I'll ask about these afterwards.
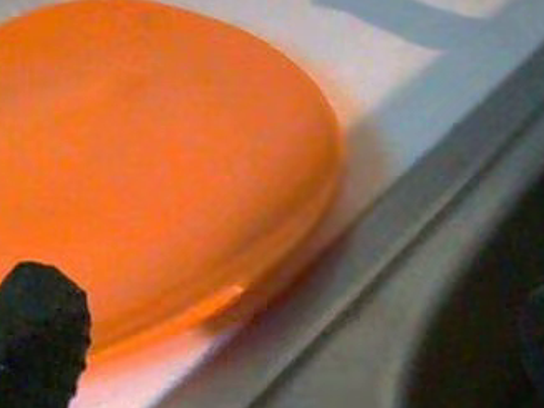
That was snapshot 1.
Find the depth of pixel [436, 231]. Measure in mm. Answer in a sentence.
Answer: The distance from the camera to pixel [436, 231] is 203 mm.
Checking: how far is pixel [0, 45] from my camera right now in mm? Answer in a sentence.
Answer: In camera coordinates, pixel [0, 45] has a depth of 312 mm.
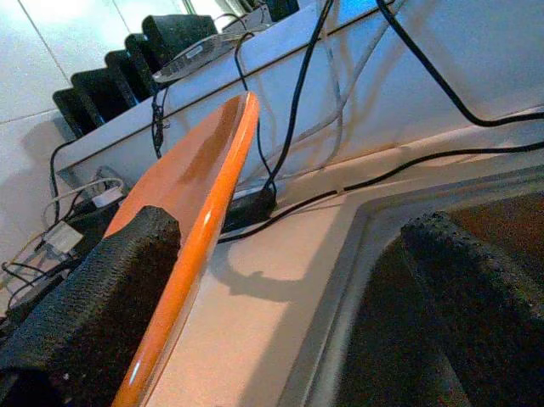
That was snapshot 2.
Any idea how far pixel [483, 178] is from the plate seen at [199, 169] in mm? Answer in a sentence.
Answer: Going straight from pixel [483, 178] to the plate seen at [199, 169] covers 320 mm.
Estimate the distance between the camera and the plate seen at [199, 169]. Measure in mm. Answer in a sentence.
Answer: From the look of it, the plate seen at [199, 169] is 186 mm from the camera.
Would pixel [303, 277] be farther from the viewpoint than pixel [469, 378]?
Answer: Yes
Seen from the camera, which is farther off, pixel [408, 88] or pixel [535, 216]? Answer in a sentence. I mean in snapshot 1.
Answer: Out of pixel [408, 88] and pixel [535, 216], the one further from the camera is pixel [408, 88].
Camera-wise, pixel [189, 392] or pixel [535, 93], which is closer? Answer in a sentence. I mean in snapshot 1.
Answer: Checking pixel [189, 392] against pixel [535, 93], the one with less depth is pixel [189, 392].
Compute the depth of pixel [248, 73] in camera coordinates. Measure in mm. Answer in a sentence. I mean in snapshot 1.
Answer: The distance from the camera to pixel [248, 73] is 264 mm.
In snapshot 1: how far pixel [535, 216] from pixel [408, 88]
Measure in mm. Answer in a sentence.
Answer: Going straight from pixel [535, 216] to pixel [408, 88] covers 76 mm.
